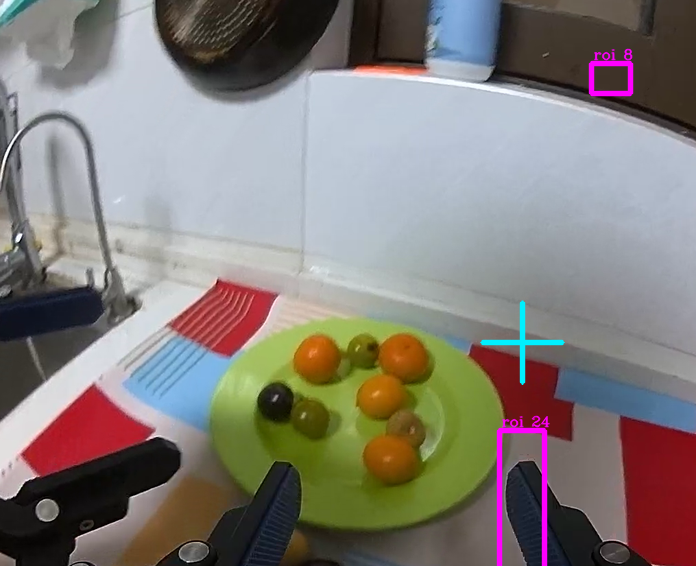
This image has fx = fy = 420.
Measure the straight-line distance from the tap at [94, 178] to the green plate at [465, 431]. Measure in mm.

439 mm

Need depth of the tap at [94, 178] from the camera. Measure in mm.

391 mm

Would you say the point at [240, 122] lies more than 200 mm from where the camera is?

yes

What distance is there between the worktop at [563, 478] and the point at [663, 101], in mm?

343 mm

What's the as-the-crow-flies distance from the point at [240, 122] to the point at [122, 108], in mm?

203 mm

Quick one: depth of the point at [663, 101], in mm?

281 mm

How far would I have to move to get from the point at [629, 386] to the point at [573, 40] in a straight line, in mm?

326 mm

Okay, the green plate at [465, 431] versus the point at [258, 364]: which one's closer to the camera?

the green plate at [465, 431]

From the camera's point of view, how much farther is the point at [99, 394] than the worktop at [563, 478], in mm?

55 mm

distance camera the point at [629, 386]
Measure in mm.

315 mm

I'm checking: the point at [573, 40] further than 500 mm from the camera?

no

